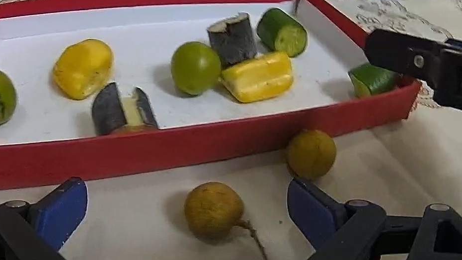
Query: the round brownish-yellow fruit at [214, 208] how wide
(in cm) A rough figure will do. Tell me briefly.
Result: Somewhere near 3 cm.
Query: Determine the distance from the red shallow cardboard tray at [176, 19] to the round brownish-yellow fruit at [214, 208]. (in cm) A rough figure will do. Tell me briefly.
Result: It comes to 23 cm.
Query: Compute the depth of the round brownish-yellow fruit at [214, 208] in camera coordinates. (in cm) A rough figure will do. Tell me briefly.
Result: The camera is 16 cm from the round brownish-yellow fruit at [214, 208].
